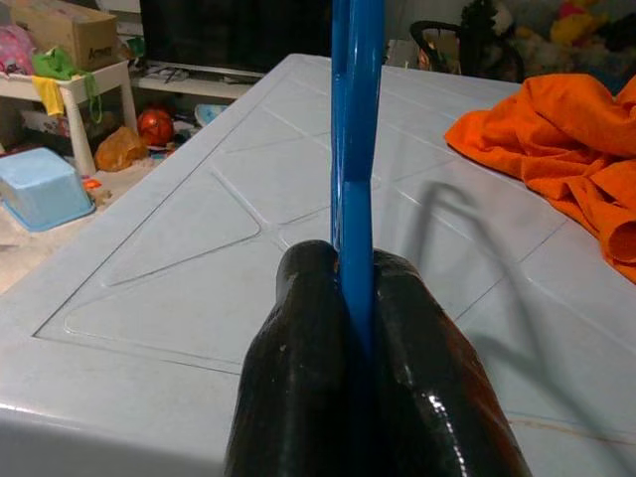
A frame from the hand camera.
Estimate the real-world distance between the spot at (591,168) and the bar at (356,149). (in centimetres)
29.0 centimetres
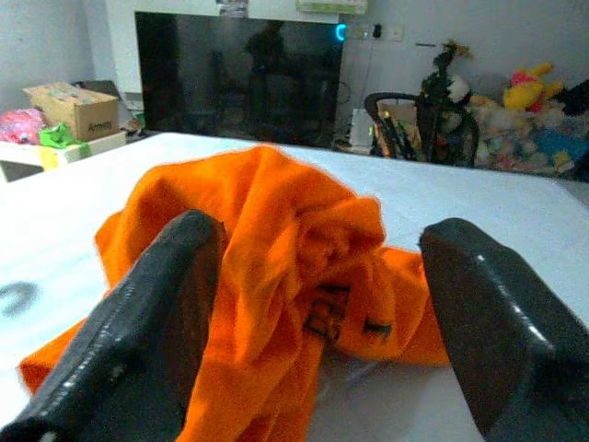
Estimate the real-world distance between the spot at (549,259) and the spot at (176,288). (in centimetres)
45.1 centimetres
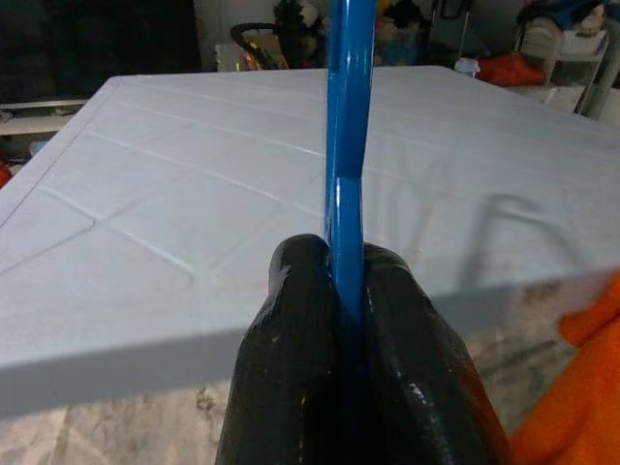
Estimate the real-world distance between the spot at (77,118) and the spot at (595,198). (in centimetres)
63.7 centimetres
